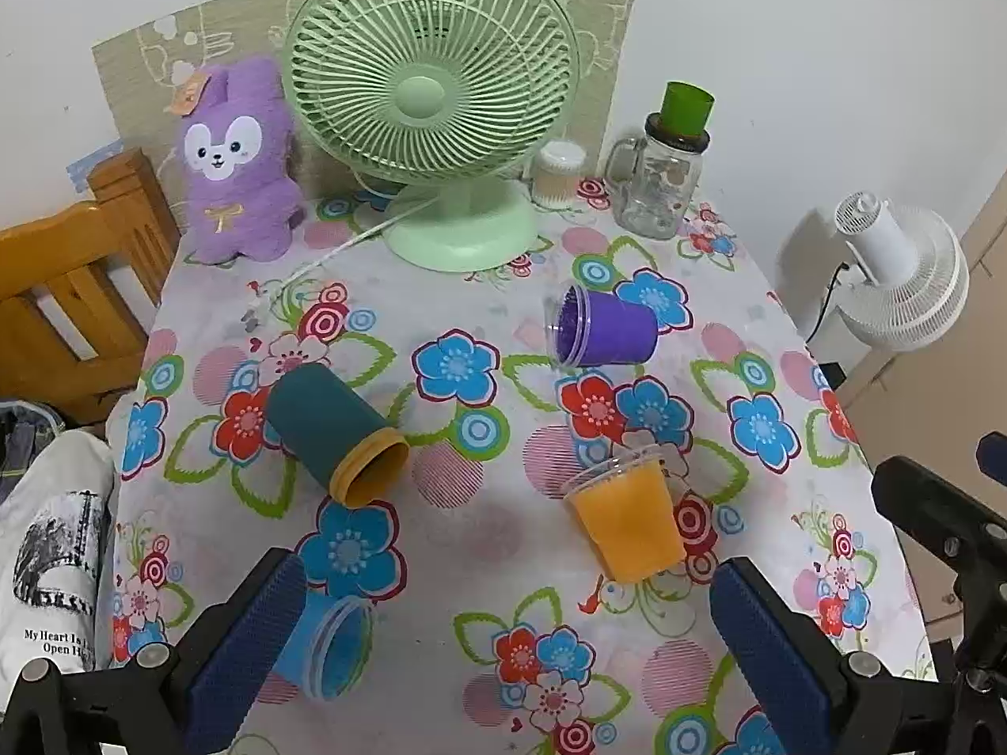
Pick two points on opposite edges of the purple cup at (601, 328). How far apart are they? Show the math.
True span ≈ 6.0 cm
Opposite edges: (599, 292), (604, 364)
Apparent span = sqrt((604 - 599)^2 + (364 - 292)^2) = 72 px
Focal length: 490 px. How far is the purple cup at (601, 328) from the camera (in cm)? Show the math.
Depth = focal length * true span / apparent span = 490 * 6.0 / 72 = 40.8 cm
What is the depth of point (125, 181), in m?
0.375
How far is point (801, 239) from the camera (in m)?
0.786
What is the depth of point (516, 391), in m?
0.414
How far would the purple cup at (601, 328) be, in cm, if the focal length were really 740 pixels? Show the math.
Depth = focal length * true span / apparent span = 740 * 6.0 / 72 = 61.7 cm
